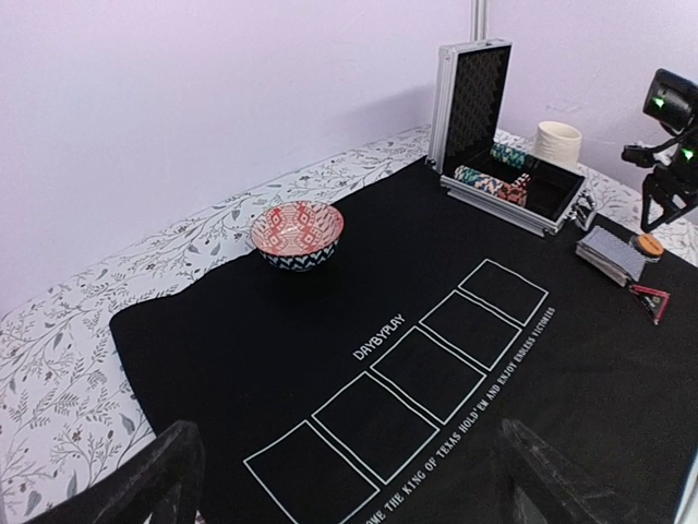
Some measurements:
(1) Would a 0.9 meters advance of the TCP along its approach vector fall short of the patterned bowl at (x=295, y=235)? Return a boolean.
Solution: false
(2) Is the gripper more to the left than the patterned bowl at (x=295, y=235) is? Return a boolean.
Solution: false
